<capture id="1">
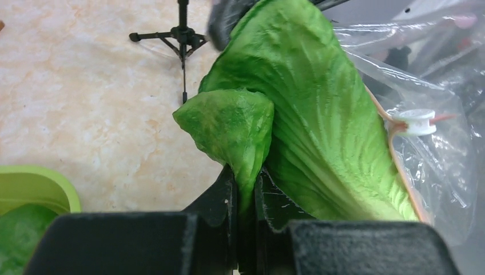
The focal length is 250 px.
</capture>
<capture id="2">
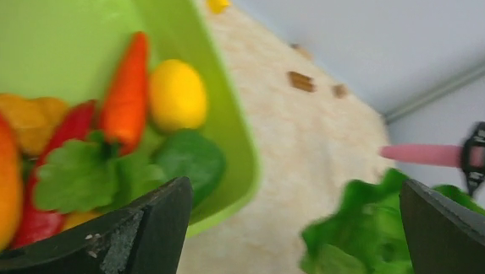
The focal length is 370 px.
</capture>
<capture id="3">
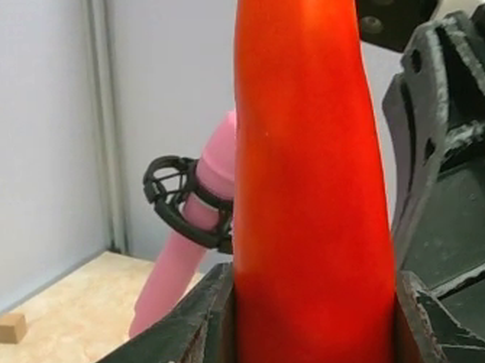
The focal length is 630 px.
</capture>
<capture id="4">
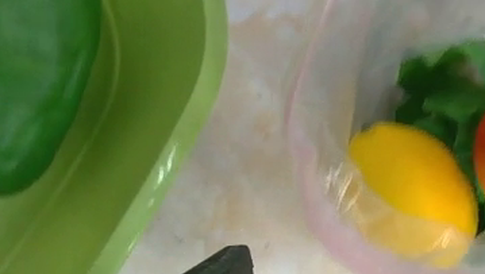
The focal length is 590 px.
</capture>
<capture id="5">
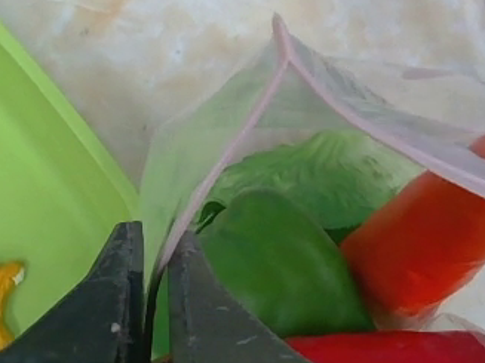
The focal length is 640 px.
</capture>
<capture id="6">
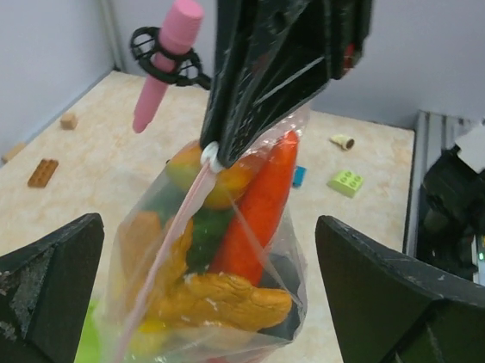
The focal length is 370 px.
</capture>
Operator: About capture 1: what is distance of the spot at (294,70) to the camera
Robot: 10.5 cm.
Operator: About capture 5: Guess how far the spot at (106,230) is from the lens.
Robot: 39.1 cm.
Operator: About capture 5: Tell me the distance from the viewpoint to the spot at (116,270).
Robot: 10.9 cm.
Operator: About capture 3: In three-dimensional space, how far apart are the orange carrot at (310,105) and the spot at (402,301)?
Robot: 4.2 cm.
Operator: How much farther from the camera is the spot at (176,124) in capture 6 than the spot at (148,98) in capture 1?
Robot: 34.3 cm.
